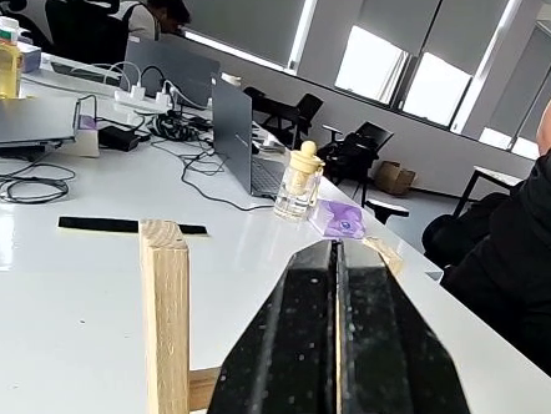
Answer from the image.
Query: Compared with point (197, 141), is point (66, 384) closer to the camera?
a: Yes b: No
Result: a
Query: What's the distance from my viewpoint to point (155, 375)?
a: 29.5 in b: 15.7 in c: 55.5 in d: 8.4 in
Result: d
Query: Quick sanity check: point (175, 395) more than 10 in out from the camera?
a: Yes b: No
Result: b
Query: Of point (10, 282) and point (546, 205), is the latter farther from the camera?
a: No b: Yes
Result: b
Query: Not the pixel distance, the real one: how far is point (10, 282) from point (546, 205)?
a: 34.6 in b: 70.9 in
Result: a
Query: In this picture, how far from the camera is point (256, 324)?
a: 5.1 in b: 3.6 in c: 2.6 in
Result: c
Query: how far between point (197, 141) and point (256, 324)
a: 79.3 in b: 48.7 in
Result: b
